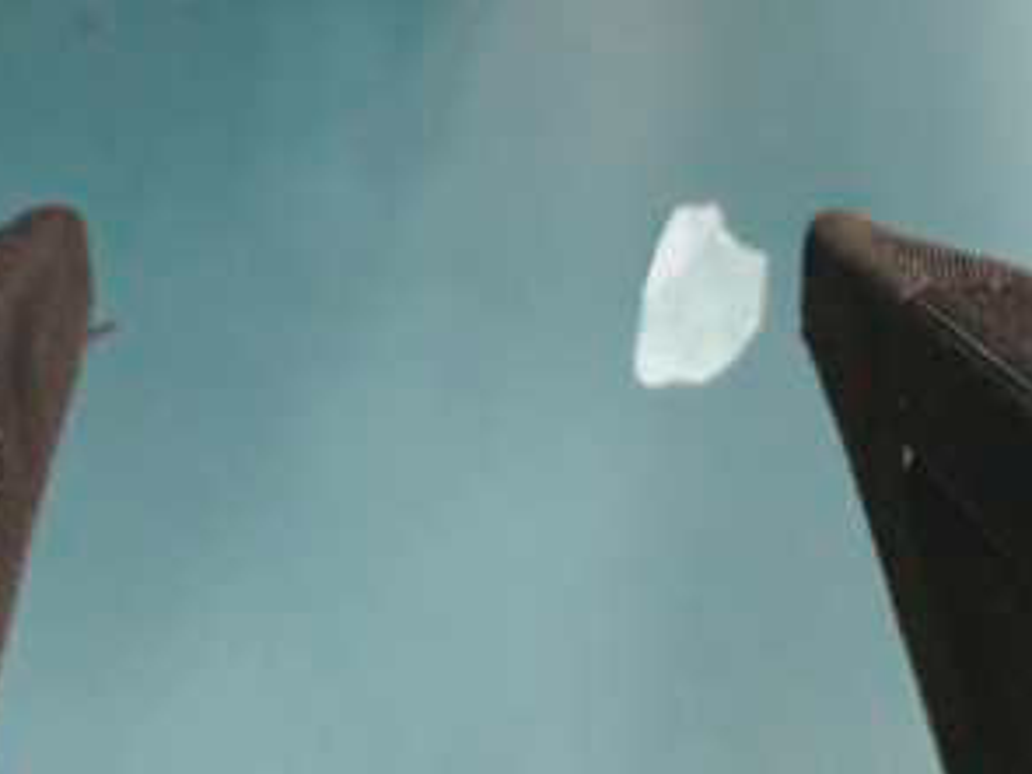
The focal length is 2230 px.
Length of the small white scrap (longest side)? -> 1.8 centimeters
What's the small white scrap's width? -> 1.2 centimeters
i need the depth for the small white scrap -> 22.4 centimeters
